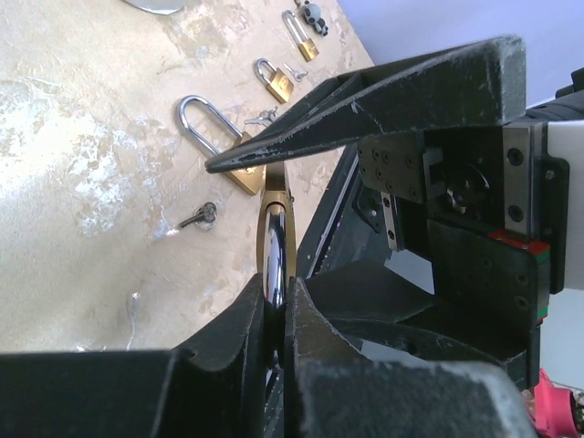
Comparing point (219, 97) with point (148, 109), the object at greater depth is point (219, 97).
The camera sees point (182, 51) at a depth of 0.361 metres.
For point (248, 162) versus point (178, 88), closer to the camera is point (248, 162).
The scene depth at point (101, 339) is 0.255 metres.
Point (533, 55) appears at a camera distance of 0.636 metres.
